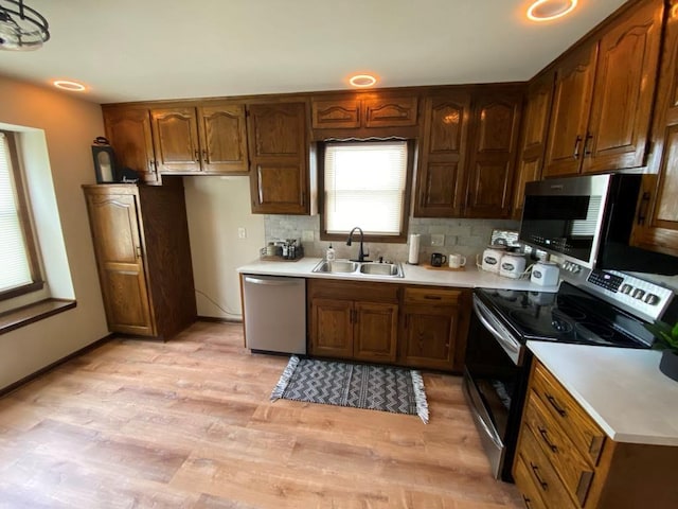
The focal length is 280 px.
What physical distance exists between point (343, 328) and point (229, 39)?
2.16 meters

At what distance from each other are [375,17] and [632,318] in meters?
1.98

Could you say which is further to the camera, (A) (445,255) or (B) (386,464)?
(A) (445,255)

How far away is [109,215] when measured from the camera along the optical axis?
2.71m

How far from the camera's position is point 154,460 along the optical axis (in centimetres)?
167

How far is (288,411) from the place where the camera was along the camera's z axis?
2049 mm

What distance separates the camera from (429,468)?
164 centimetres

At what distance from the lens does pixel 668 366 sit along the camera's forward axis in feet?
3.52

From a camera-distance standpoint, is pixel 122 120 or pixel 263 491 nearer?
pixel 263 491

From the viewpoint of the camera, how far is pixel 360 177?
9.19 feet

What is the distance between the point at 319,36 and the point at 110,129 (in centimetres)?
246

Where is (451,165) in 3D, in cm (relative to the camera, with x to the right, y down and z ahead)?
(95, -74, 238)

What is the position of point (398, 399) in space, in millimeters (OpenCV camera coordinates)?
(458, 1107, 2168)

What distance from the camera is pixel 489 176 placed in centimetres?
235

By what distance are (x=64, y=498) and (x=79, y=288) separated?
1.87m

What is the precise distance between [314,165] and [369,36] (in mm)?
1225

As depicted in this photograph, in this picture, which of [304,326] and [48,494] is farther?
[304,326]

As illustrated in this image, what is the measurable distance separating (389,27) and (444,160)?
3.83 ft

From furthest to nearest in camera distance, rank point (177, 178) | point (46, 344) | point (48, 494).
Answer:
point (177, 178) → point (46, 344) → point (48, 494)

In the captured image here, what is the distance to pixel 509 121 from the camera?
2242 millimetres

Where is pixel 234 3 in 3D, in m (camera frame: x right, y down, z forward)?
(-0.48, -1.14, 1.29)

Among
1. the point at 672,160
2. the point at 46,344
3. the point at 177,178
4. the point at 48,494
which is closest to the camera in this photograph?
the point at 672,160

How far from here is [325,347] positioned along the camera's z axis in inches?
101
